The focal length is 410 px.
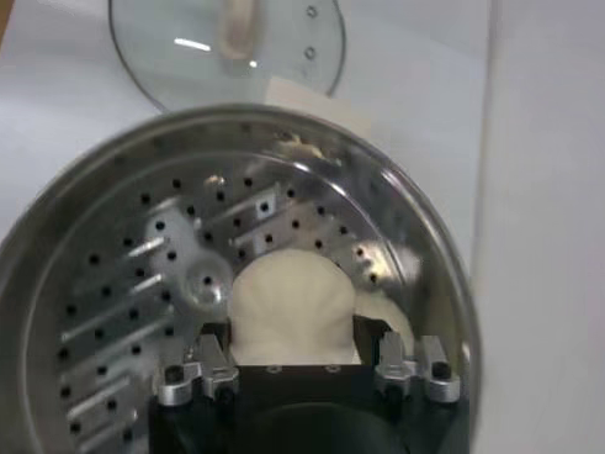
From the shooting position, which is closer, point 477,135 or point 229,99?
point 229,99

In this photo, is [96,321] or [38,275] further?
[96,321]

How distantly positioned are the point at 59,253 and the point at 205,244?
0.10 m

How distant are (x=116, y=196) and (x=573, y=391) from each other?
0.62m

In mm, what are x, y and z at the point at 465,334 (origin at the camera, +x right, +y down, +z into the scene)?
(112, 75, 288)

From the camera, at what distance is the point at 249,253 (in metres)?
0.30

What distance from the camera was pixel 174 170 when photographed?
29.6 cm

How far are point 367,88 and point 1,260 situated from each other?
0.46m

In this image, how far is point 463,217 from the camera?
554 millimetres

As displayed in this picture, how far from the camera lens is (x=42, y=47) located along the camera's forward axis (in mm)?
426

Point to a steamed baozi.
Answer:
[292,306]

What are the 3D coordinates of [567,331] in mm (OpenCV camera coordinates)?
(359, 142, 571)

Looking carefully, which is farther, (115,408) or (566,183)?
(566,183)

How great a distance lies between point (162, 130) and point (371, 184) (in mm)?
148

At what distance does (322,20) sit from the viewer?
1.758ft

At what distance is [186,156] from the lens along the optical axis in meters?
0.29

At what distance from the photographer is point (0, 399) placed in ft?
0.67

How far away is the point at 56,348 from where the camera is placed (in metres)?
0.25
